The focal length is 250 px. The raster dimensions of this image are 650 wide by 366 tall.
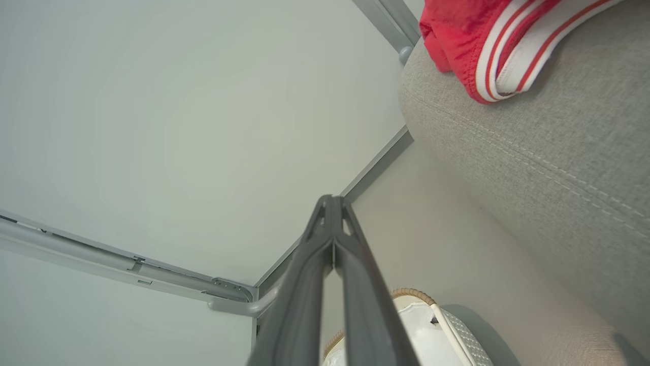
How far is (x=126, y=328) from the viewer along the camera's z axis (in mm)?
637

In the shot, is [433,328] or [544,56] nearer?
[544,56]

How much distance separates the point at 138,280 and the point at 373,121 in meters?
0.856

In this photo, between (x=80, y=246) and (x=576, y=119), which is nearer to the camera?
(x=576, y=119)

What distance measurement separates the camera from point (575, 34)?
15.7 centimetres

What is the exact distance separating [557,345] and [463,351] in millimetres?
175

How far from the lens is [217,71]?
55.8 cm

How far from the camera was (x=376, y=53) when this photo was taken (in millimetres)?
589

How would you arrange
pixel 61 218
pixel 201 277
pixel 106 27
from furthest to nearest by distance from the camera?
pixel 201 277 → pixel 61 218 → pixel 106 27

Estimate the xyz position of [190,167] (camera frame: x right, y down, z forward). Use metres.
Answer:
(-0.377, -0.095, 0.676)

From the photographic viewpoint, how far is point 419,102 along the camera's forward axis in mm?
327

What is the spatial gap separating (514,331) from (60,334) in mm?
953

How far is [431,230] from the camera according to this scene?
611 mm

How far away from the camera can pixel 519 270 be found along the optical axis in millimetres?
430

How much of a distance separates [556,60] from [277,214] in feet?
2.425

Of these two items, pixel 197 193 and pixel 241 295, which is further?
pixel 241 295

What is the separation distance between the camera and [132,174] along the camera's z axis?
0.654 metres

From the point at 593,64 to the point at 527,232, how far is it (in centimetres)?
13.7

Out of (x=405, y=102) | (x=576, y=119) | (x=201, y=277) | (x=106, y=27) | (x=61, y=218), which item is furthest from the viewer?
(x=201, y=277)

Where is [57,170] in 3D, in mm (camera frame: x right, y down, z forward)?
(-695, -82, 601)

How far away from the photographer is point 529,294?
15.85 inches

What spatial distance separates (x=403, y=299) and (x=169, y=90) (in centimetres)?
66.7

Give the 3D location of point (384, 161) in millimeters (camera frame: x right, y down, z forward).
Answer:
(179, -126, 764)
